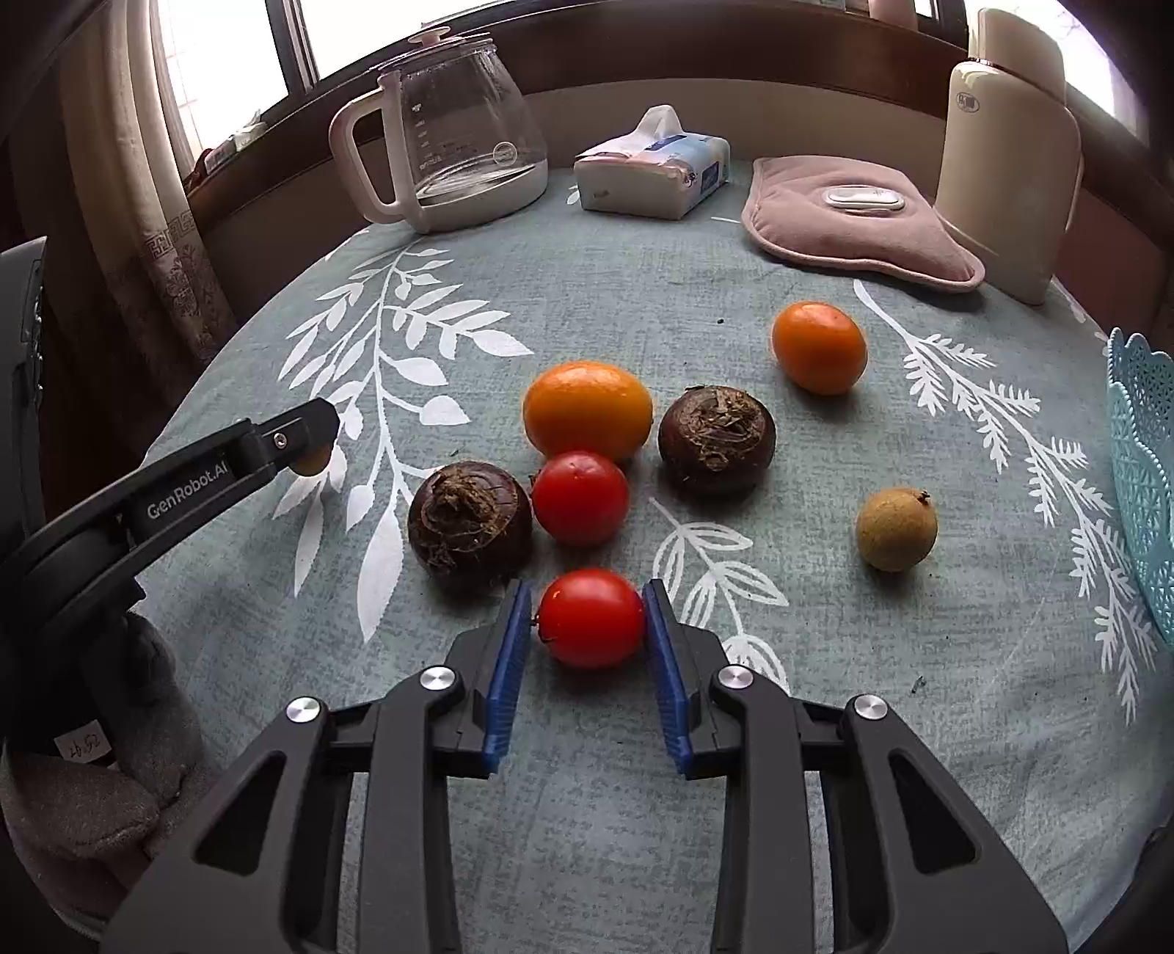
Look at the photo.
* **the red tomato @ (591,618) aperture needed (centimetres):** 3
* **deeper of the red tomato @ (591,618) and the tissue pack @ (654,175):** tissue pack
